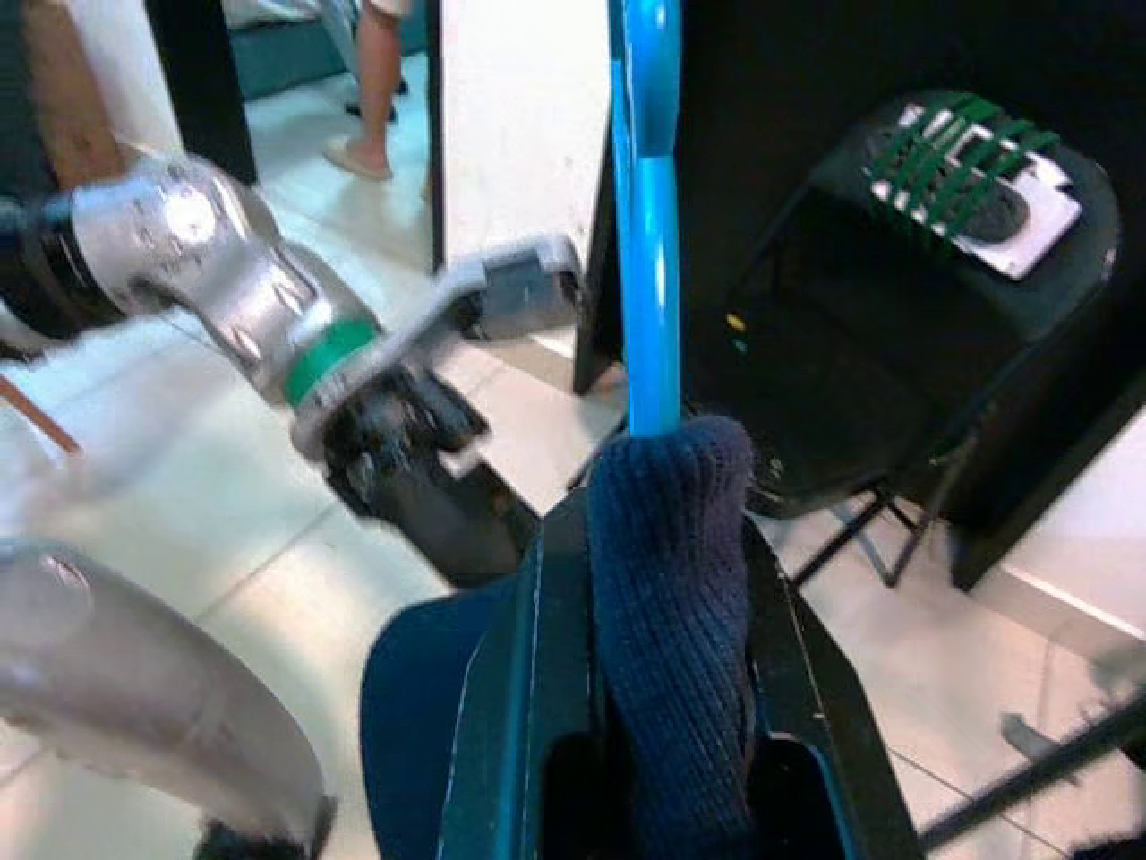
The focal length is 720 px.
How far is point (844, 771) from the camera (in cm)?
6.1
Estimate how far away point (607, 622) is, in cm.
6.8
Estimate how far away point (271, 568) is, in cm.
102.4
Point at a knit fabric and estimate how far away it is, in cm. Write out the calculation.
Position in the image: (667, 497)
Edge pixels: (597, 640), (745, 638)
Span in pixels = √((745 − 597)² + (640 − 638)²) = 148 px
Actual span ≈ 1.4 cm
Depth = focal length × actual span ÷ span in pixels = 720 × 1.4 ÷ 148 = 6.8 cm
